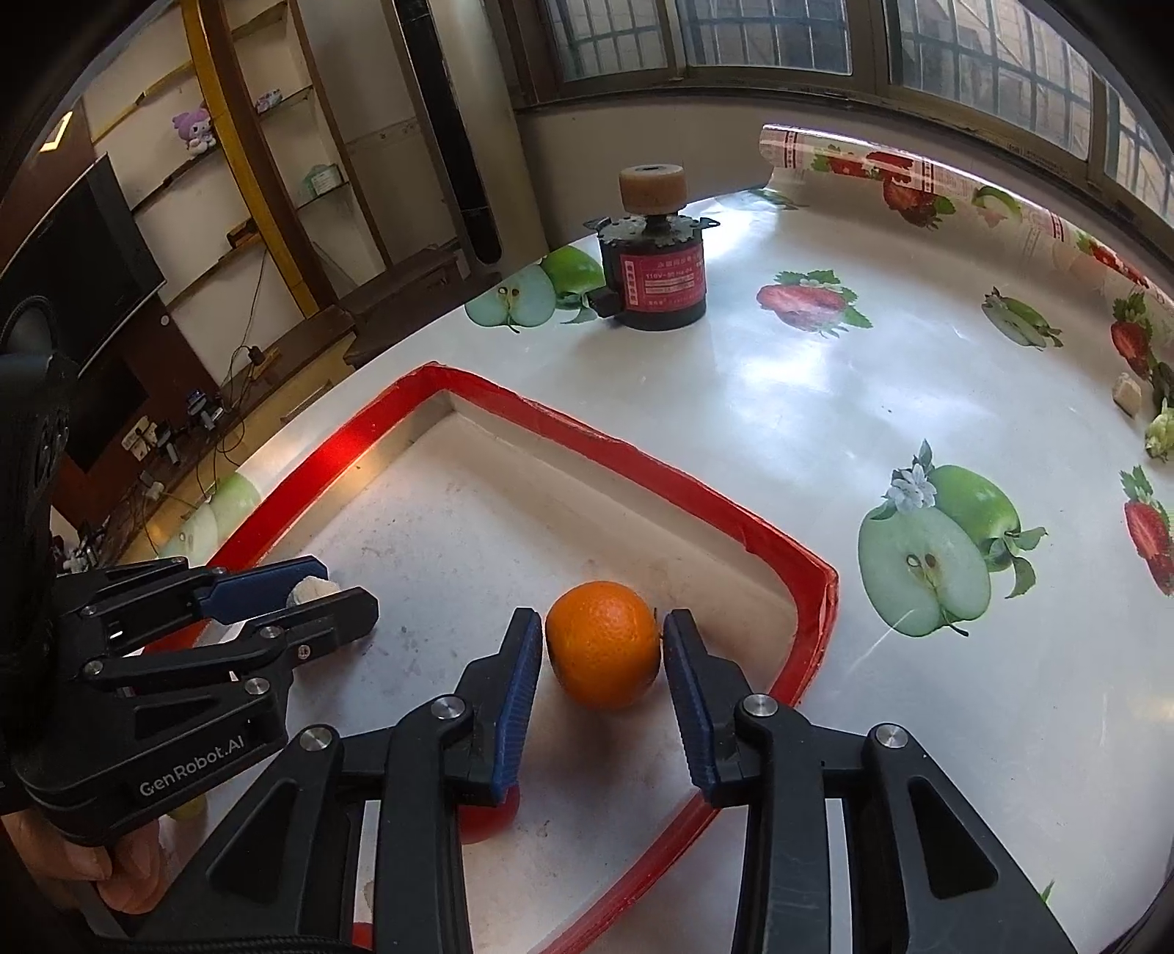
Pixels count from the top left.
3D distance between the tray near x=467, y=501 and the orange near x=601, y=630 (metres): 0.102
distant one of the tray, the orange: tray
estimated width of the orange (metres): 0.027
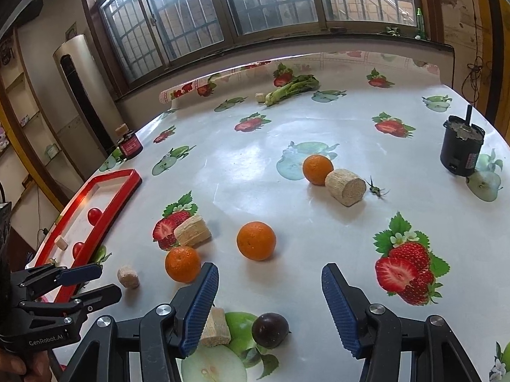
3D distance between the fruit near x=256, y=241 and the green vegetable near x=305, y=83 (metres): 0.452
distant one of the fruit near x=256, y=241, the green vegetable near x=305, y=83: green vegetable
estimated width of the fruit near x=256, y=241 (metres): 0.035
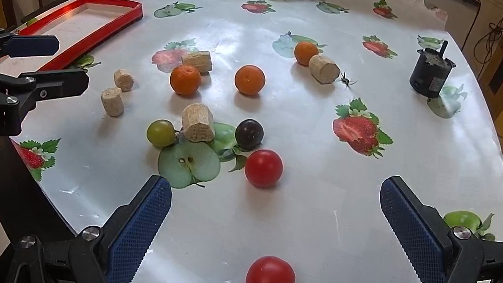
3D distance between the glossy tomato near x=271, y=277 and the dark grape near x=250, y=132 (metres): 0.134
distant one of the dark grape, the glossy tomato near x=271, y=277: dark grape
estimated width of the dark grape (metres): 0.028
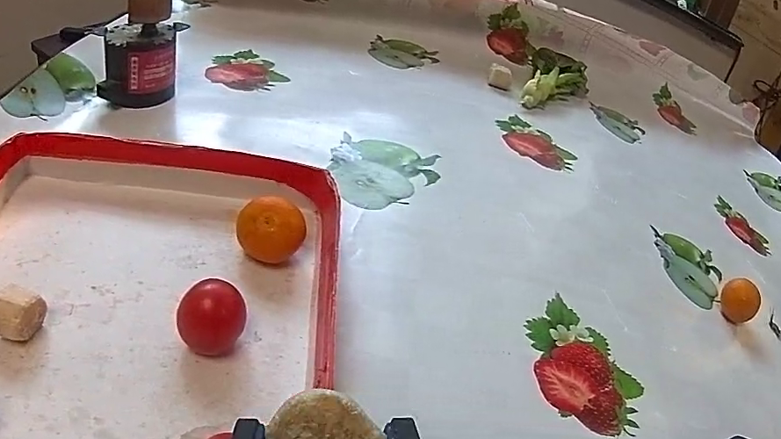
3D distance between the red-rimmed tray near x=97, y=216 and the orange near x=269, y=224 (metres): 0.105
